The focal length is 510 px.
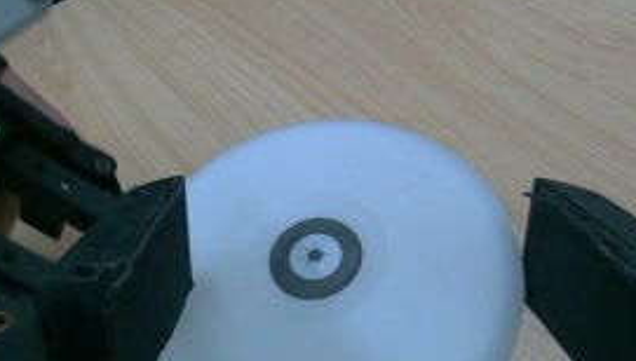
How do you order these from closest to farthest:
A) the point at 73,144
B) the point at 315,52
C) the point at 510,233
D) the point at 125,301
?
1. the point at 125,301
2. the point at 510,233
3. the point at 73,144
4. the point at 315,52

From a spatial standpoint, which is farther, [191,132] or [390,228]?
[191,132]

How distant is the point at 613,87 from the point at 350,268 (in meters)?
0.260

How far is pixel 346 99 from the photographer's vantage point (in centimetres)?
31.3

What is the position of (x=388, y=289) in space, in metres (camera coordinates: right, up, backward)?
(0.012, -0.018, -0.084)

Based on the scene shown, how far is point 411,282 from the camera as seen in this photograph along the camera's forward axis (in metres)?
0.085

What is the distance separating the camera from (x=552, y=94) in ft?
0.942

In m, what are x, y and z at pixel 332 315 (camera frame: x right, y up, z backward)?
(0.002, -0.022, -0.083)

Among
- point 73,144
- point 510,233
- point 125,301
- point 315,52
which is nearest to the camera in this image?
point 125,301

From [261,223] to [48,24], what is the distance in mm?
435

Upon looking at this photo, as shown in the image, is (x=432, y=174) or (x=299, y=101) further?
(x=299, y=101)

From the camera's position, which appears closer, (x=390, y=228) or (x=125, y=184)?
(x=390, y=228)

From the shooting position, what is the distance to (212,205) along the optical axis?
99 mm

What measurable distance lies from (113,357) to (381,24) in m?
0.329

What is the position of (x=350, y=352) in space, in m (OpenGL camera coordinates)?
(0.005, -0.027, -0.079)

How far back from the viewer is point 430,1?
36.6cm

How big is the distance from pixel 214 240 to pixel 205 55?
0.299 m

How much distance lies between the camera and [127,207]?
8.1cm

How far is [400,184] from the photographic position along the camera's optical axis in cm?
9.7

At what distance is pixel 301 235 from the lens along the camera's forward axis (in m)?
0.093

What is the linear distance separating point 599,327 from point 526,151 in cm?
20.4

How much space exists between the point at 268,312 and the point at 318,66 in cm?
27.2

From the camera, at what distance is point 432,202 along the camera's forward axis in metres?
0.094
